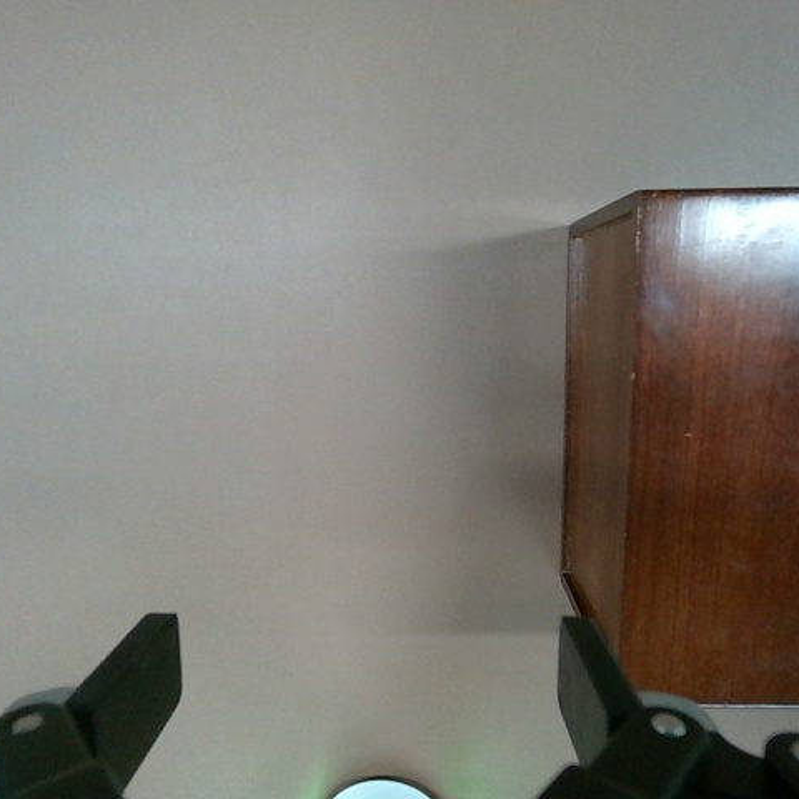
- Teleop check — nudging the hand 0.2 metres forward, would it still be short of the box at pixel <771, 451>?
- Yep
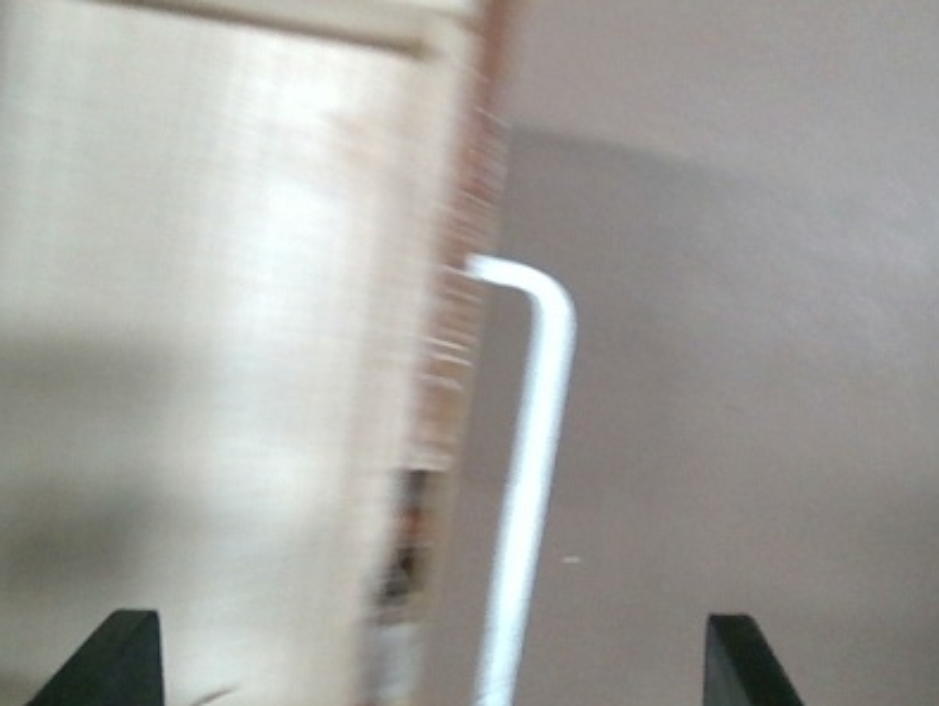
- Teleop check — nudging the hand 0.05 metres forward, would it still be short of the tray at pixel <175, 327>?
- Yep
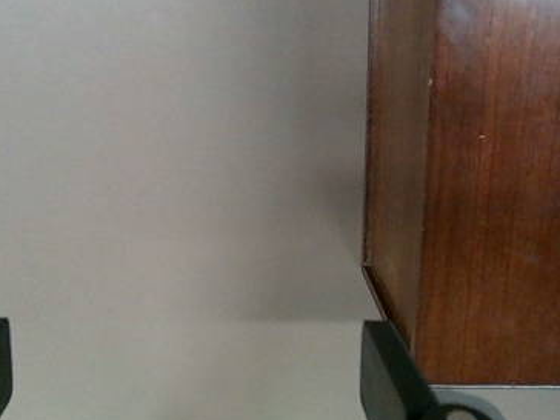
- Teleop check — nudging the hand 0.16 metres forward, would it still be short of the box at pixel <557, 137>?
- Yep
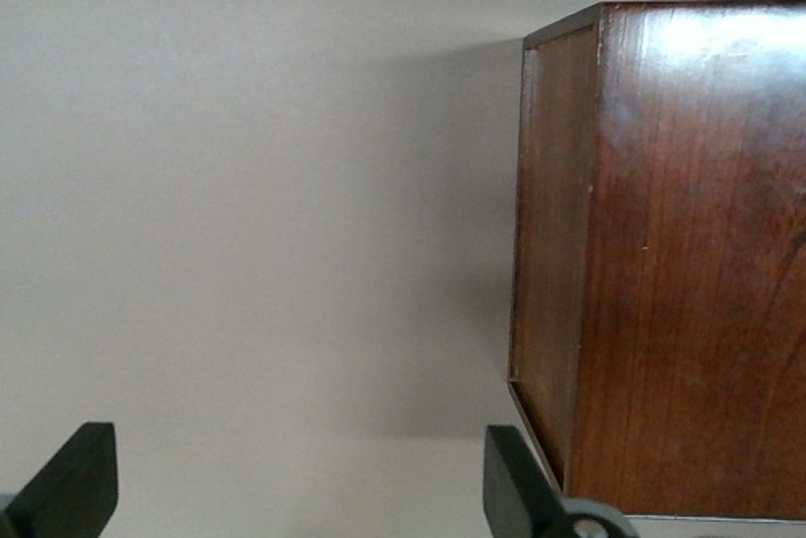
- Teleop check — nudging the hand 0.6 metres forward, would it still be short of the box at pixel <690, 249>?
- Nope
